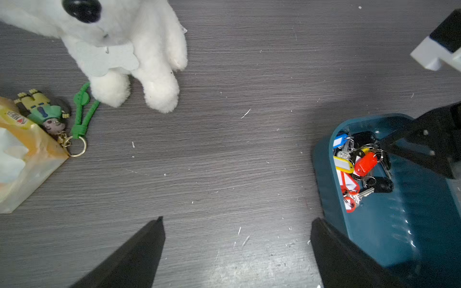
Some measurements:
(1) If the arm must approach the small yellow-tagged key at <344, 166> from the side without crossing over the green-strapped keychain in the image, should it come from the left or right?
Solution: Right.
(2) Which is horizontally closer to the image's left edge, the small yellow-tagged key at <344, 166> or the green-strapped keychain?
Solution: The green-strapped keychain.
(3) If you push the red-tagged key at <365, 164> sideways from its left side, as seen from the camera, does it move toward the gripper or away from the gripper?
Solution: Away from the gripper.
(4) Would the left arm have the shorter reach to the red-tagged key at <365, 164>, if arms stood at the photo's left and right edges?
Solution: No.
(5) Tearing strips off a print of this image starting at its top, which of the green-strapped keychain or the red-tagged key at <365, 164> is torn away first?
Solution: The green-strapped keychain.
